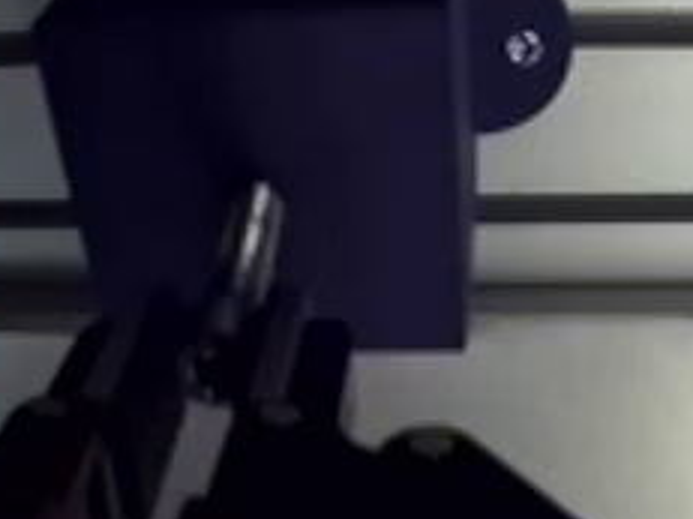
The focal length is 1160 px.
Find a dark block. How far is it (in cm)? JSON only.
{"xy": [253, 31], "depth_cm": 19.1}
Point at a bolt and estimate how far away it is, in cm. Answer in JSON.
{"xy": [526, 43], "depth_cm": 25.1}
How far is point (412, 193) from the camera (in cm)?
20.7
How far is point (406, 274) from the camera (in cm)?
21.7
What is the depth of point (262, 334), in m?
0.161
